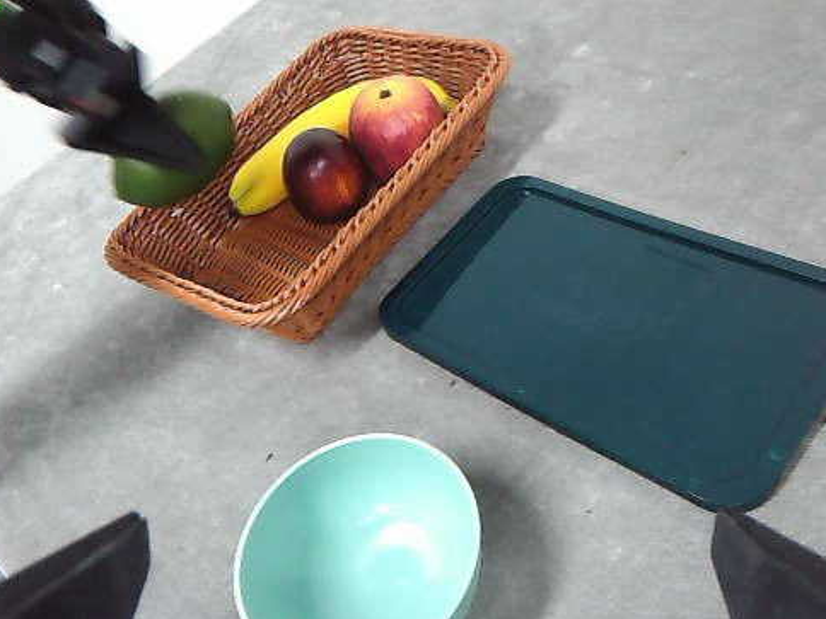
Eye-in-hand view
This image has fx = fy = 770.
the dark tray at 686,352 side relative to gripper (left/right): Right.
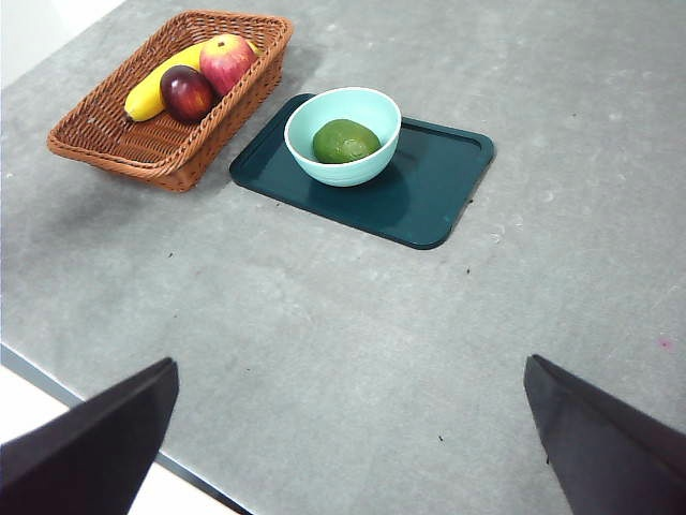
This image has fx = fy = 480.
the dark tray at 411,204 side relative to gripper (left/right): Right.
